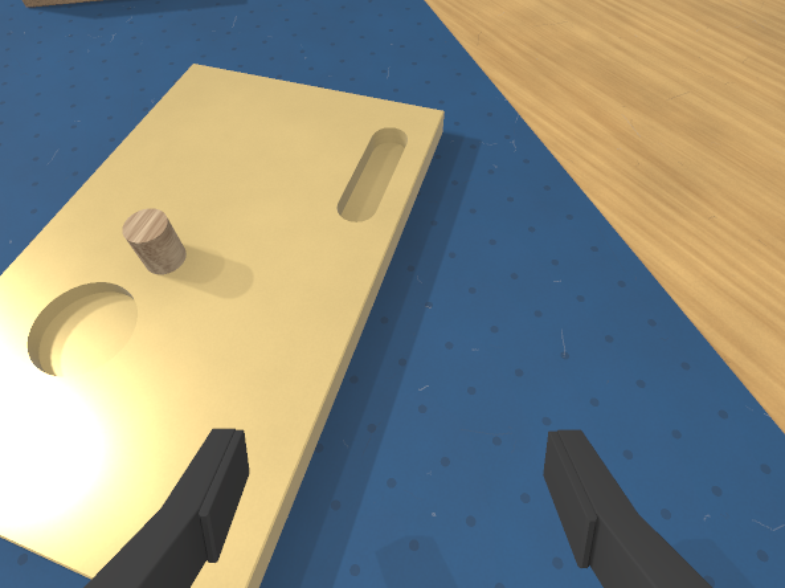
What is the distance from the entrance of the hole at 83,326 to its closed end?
0.6cm

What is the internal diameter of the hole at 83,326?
3.5cm

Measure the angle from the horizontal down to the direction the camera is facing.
58°

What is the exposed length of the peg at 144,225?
1.8cm

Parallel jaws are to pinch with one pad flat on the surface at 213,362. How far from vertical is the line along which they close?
0°

